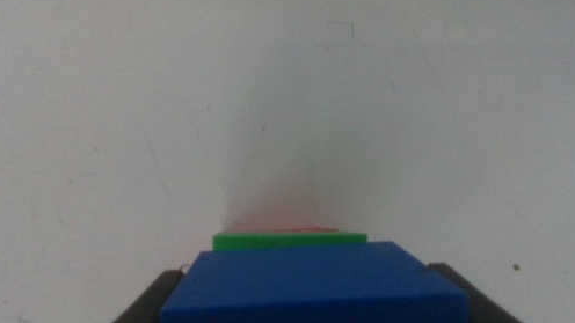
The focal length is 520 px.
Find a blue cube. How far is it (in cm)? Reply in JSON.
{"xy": [334, 312], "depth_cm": 10.8}
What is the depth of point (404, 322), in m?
0.11
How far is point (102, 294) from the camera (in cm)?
25.1
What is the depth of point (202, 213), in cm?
25.9
